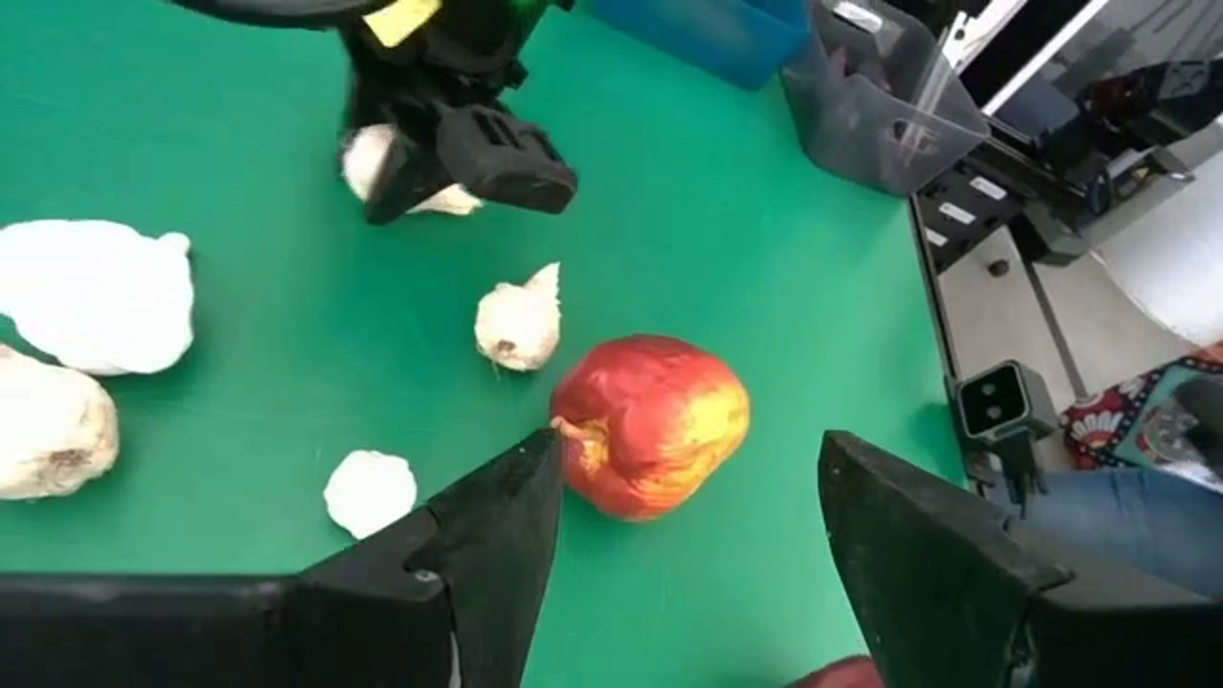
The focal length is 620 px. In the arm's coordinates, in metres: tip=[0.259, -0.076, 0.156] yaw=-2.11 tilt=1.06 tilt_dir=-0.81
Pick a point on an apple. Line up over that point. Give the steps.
Apple: pixel (650, 425)
Where the gripper would land: (457, 646)
Gap right in the image ~ 0.045 m
Gap up in the image ~ 0.065 m
Image right, in the arm's axes = (cos(yaw), sin(yaw)) = (cos(-2.11), sin(-2.11)) = (-0.513, -0.858)
Image up, in the arm's axes = (-sin(yaw), cos(yaw)) = (0.858, -0.513)
Move = gap right * image right + gap up * image up = 0.045 * (-0.513, -0.858) + 0.065 * (0.858, -0.513) = (0.033, -0.072) m
New position = tip + move = (0.259, -0.076) + (0.033, -0.072) = (0.292, -0.148) m
Distance to move = sqrt(0.033**2 + (-0.072)**2) = 0.079 m
Lined up before moving (within 0.02 m)? 0.079 >= 0.02, so no
